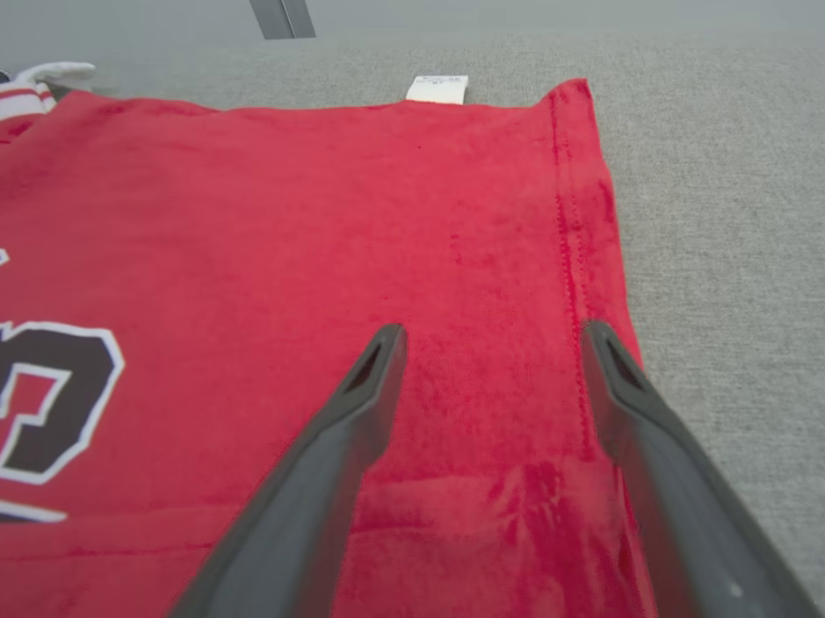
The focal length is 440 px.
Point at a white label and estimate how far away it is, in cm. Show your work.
Location: (437, 88)
Opposite edges: (410, 86), (465, 90)
Apparent size = sqrt((465 - 410)^2 + (90 - 86)^2) = 55 px
Physical size: about 2.6 cm
Distance from the camera = focal length * physical size / apparent size = 440 * 2.6 / 55 = 20.8 cm
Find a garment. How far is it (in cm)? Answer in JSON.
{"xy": [265, 204], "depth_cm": 15.9}
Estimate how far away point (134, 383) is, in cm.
11.8
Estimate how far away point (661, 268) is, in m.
0.143
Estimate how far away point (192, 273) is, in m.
0.140
